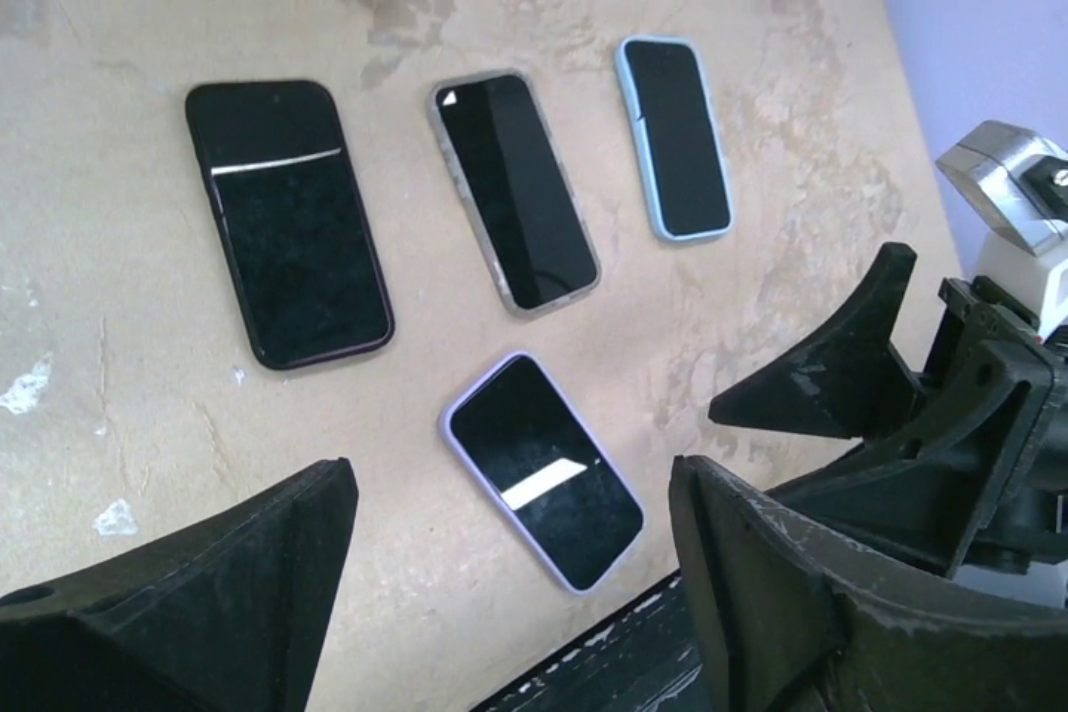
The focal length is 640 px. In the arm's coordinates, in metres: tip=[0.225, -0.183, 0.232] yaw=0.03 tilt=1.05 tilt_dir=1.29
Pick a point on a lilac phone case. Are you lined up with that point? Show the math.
Lilac phone case: at (444, 422)
Going straight down, the gripper lands at: (332, 459)
Gap right in the image: about 0.062 m
Gap up in the image: about 0.022 m
Image right, in the arm's axes = (cos(yaw), sin(yaw)) = (cos(0.03), sin(0.03)) = (1.000, 0.030)
Image up, in the arm's axes = (-sin(yaw), cos(yaw)) = (-0.030, 1.000)
Move = gap right * image right + gap up * image up = 0.062 * (1.000, 0.030) + 0.022 * (-0.030, 1.000) = (0.061, 0.024) m
Target = tip + move = (0.225, -0.183) + (0.061, 0.024) = (0.286, -0.159) m
Distance to move = sqrt(0.061^2 + 0.024^2) = 0.066 m
Lined up (within 0.02 m)? 0.066 >= 0.02, so no
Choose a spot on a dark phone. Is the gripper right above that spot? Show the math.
Dark phone: at (488, 111)
Going straight down, the gripper lands at: (332, 459)
Gap right in the image: about 0.081 m
Gap up in the image: about 0.217 m
Image right, in the arm's axes = (cos(yaw), sin(yaw)) = (cos(0.03), sin(0.03)) = (1.000, 0.030)
Image up, in the arm's axes = (-sin(yaw), cos(yaw)) = (-0.030, 1.000)
Move = gap right * image right + gap up * image up = 0.081 * (1.000, 0.030) + 0.217 * (-0.030, 1.000) = (0.074, 0.219) m
Target = tip + move = (0.225, -0.183) + (0.074, 0.219) = (0.299, 0.036) m
Distance to move = sqrt(0.074^2 + 0.219^2) = 0.231 m
Lined up (within 0.02 m)? 0.231 >= 0.02, so no
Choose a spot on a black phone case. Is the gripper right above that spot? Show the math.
Black phone case: at (261, 137)
Going straight down, the gripper lands at: (332, 459)
Gap right in the image: about -0.048 m
Gap up in the image: about 0.167 m
Image right, in the arm's axes = (cos(yaw), sin(yaw)) = (cos(0.03), sin(0.03)) = (1.000, 0.030)
Image up, in the arm's axes = (-sin(yaw), cos(yaw)) = (-0.030, 1.000)
Move = gap right * image right + gap up * image up = -0.048 * (1.000, 0.030) + 0.167 * (-0.030, 1.000) = (-0.053, 0.166) m
Target = tip + move = (0.225, -0.183) + (-0.053, 0.166) = (0.172, -0.017) m
Distance to move = sqrt((-0.053)^2 + 0.166^2) = 0.174 m
Lined up (within 0.02 m)? 0.174 >= 0.02, so no
